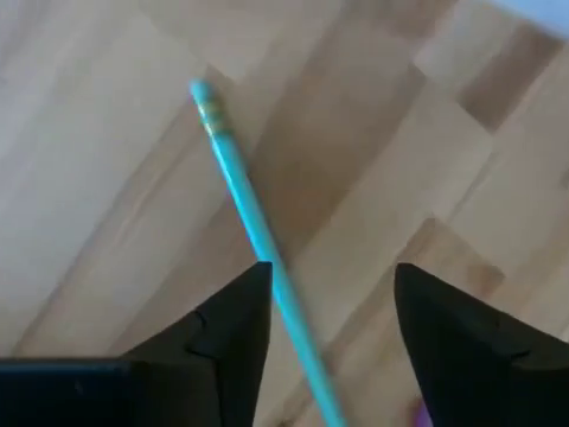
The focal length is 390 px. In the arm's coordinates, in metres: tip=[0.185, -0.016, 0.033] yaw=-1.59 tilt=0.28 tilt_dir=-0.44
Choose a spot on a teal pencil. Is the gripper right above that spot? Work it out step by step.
Teal pencil: pixel (249, 225)
Spot straight below the gripper: (319, 257)
Error right in the image ≈ -0.026 m
Error up in the image ≈ 0.012 m
Image right, in the arm's axes = (cos(yaw), sin(yaw)) = (cos(-1.59), sin(-1.59)) = (-0.019, -1.000)
Image up, in the arm's axes = (-sin(yaw), cos(yaw)) = (1.000, -0.019)
Move = error right × image right + error up × image up = -0.026 × (-0.019, -1.000) + 0.012 × (1.000, -0.019) = (0.012, 0.026) m
Goal = tip + move = (0.185, -0.016) + (0.012, 0.026) = (0.197, 0.010) m
Length of the move = √(0.012² + 0.026²) = 0.029 m
Lined up (within 0.02 m)? 0.029 ≥ 0.02, so no
